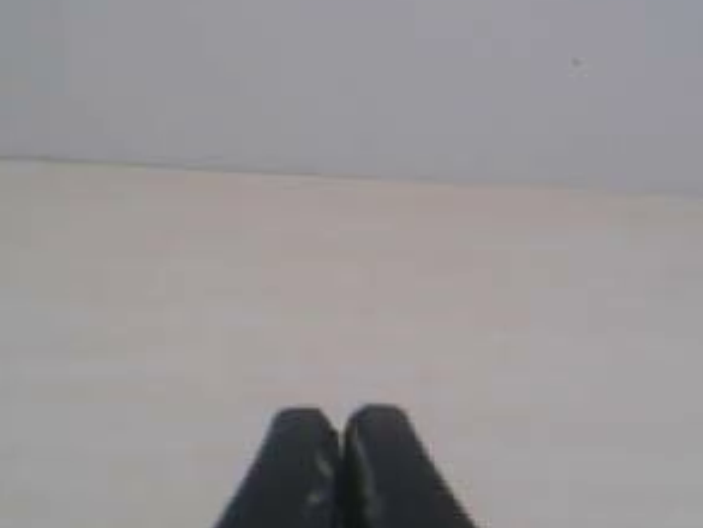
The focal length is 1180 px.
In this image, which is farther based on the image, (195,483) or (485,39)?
(485,39)

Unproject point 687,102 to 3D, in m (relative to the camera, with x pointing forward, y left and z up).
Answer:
(0.679, -0.193, 0.093)

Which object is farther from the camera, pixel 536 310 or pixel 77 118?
pixel 77 118

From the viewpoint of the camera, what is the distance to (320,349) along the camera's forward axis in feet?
1.780

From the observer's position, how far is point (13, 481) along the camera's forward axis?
1.484ft

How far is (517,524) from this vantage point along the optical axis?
0.447 meters

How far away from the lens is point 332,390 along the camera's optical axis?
1.689ft

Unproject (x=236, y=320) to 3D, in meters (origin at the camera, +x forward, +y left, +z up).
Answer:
(0.561, 0.054, -0.026)

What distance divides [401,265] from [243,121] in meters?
0.150

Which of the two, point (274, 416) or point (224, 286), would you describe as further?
point (224, 286)

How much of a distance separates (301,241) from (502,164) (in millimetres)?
145

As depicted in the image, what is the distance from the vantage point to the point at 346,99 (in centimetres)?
68.9

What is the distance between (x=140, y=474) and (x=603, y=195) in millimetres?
357

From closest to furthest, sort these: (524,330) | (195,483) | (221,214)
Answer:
(195,483) < (524,330) < (221,214)

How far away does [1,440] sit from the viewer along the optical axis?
0.473 meters

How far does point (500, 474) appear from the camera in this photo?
1.547 feet

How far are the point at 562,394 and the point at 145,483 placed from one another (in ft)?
0.602

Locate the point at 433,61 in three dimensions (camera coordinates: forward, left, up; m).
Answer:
(0.674, -0.047, 0.117)

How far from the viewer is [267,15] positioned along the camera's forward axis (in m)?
0.665

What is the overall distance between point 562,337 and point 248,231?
181mm

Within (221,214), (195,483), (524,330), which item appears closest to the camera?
(195,483)

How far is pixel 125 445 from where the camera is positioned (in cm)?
47.4

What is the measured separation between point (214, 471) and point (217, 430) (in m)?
0.026
